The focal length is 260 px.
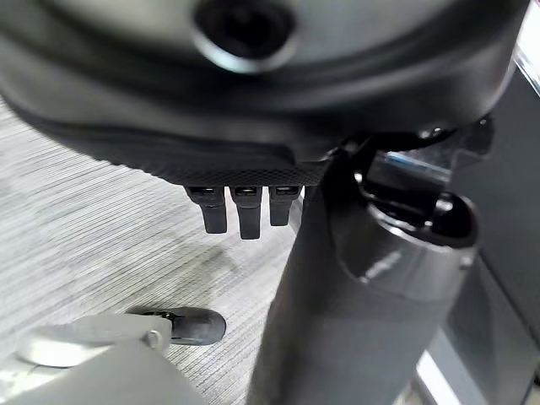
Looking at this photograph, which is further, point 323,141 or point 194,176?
point 194,176

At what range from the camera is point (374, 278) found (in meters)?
0.07

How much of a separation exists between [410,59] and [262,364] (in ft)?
0.36

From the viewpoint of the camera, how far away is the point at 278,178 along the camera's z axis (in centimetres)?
8.8

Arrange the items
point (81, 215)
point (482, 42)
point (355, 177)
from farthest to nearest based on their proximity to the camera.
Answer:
1. point (81, 215)
2. point (355, 177)
3. point (482, 42)

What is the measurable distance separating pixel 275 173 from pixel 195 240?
0.55 meters

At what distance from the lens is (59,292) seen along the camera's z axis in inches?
20.27

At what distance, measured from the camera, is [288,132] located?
61 millimetres

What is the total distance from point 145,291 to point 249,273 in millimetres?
224

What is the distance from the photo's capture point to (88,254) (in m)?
0.54

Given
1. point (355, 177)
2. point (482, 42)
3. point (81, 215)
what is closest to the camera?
point (482, 42)

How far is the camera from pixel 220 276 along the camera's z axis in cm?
58.9

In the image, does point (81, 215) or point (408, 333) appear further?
point (81, 215)

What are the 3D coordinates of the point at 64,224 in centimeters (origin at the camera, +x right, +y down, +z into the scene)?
(-45.4, 2.4, 53.3)

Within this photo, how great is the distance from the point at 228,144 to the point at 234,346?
0.61 meters

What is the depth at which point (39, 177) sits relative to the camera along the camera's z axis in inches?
21.40

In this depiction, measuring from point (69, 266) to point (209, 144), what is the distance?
63.9 centimetres

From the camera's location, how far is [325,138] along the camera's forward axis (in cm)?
6.3

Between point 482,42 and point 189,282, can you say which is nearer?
point 482,42

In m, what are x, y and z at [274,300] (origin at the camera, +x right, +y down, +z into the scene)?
(-0.003, 0.034, 0.100)

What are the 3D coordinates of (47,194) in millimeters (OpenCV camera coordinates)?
(-492, -38, 534)

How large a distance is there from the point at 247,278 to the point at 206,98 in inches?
22.95

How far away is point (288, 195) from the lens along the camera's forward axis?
129 millimetres
